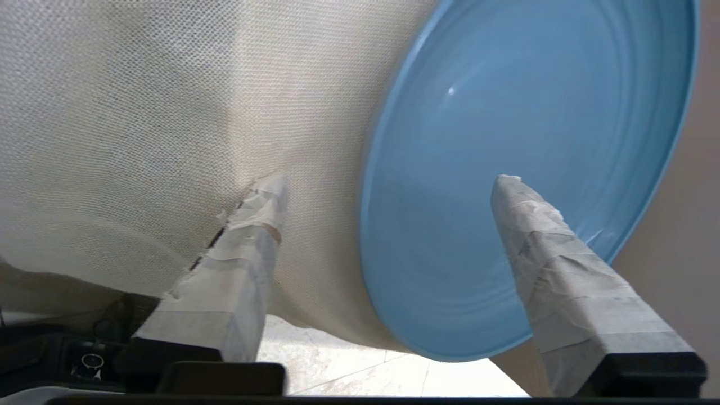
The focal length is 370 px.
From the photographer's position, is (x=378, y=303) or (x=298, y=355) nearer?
(x=378, y=303)

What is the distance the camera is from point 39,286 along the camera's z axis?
1.717 ft

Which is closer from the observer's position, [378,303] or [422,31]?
[422,31]

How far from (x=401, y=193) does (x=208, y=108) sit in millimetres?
81

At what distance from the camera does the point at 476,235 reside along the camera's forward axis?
188 millimetres

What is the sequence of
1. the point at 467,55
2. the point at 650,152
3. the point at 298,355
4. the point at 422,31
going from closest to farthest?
the point at 422,31
the point at 467,55
the point at 650,152
the point at 298,355

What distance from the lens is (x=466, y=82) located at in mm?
149

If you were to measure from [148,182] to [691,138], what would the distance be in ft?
0.95

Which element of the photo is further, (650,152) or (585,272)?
(650,152)

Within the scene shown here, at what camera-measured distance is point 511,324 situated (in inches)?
8.05

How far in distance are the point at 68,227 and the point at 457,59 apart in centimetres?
14.4

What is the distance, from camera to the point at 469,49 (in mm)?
141

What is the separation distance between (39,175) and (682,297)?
0.29 metres

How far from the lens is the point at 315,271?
0.14 m

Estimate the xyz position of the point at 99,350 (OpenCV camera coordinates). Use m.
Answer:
(-0.294, 0.162, 0.409)

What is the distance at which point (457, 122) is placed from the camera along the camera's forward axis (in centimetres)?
15.7

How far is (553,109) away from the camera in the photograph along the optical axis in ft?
0.59

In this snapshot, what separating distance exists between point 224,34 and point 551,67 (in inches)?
5.79

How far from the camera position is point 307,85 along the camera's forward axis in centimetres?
11.1

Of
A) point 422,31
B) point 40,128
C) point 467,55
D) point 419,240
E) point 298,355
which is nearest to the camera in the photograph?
point 40,128

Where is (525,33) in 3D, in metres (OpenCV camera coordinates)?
(0.070, -0.073, 0.152)

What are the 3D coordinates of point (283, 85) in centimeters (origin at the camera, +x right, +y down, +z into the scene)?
(-2.2, -3.6, 10.8)

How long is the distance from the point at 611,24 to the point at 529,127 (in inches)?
2.33
